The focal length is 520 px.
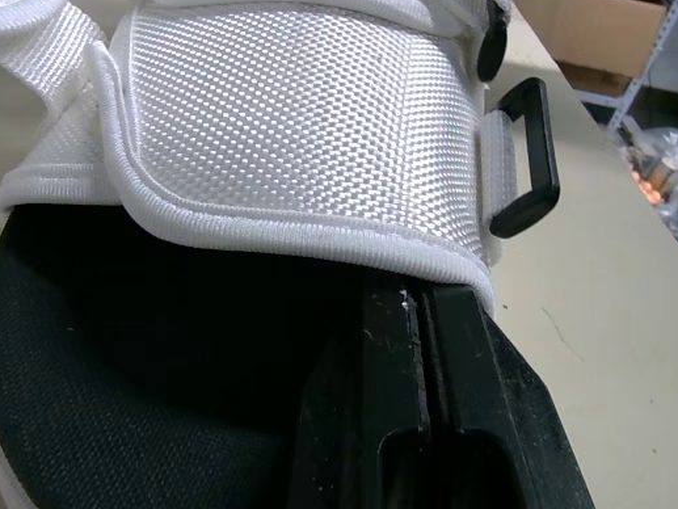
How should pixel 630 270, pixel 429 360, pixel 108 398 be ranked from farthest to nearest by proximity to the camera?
1. pixel 630 270
2. pixel 108 398
3. pixel 429 360

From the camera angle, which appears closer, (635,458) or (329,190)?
(329,190)

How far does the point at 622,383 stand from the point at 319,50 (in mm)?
104

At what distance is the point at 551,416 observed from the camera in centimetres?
6.0

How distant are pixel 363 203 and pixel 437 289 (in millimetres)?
17

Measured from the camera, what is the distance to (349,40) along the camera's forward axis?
0.304ft

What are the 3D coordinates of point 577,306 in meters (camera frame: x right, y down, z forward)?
(0.065, 0.014, 0.139)

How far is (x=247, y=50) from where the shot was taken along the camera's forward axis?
0.091 m

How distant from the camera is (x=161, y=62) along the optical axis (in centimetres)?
9.4

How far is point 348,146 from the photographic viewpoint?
0.257ft

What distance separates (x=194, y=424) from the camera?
8.7 centimetres

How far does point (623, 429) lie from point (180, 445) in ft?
0.310

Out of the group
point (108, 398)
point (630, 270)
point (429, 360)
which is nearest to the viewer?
point (429, 360)

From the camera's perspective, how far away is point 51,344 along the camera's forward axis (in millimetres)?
91

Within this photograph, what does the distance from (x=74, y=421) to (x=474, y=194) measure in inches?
3.11

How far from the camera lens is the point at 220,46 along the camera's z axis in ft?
0.304

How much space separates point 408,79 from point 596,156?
0.142 meters

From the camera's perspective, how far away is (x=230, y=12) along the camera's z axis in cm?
9.8

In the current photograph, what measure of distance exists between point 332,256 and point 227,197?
1.7 centimetres

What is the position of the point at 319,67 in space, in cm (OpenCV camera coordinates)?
(-0.3, -3.2, 8.7)

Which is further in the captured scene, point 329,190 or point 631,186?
point 631,186

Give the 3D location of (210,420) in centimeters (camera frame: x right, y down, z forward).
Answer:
(-2.1, 2.8, 8.8)
